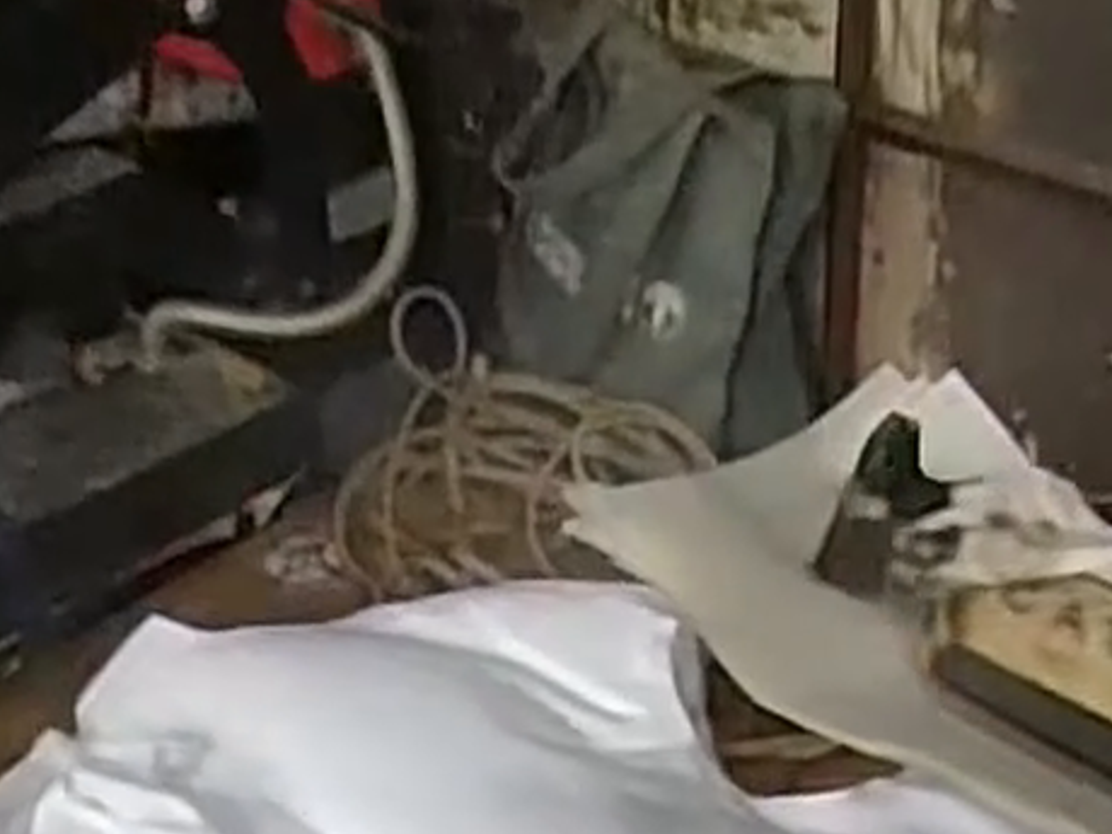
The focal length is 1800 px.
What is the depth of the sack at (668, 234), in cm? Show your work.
Opposite edges: (717, 58), (720, 456)
Actual size ≈ 25.7 cm
Apparent size = √((720 - 717)² + (456 - 58)²) = 398 px
Depth = focal length × actual size / apparent size = 1800 × 25.7 / 398 = 116.2 cm
